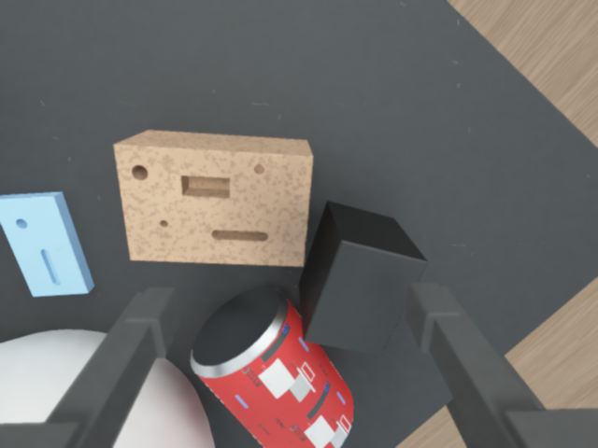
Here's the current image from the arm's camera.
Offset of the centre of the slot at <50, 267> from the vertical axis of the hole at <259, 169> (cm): 16.6 cm
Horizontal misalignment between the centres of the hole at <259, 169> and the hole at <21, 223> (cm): 16.2 cm
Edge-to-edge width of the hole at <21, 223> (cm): 0.7 cm
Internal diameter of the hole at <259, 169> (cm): 0.5 cm
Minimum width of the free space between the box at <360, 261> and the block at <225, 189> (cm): 1.1 cm
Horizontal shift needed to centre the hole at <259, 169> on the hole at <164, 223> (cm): 6.0 cm
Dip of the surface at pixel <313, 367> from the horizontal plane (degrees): 64 degrees
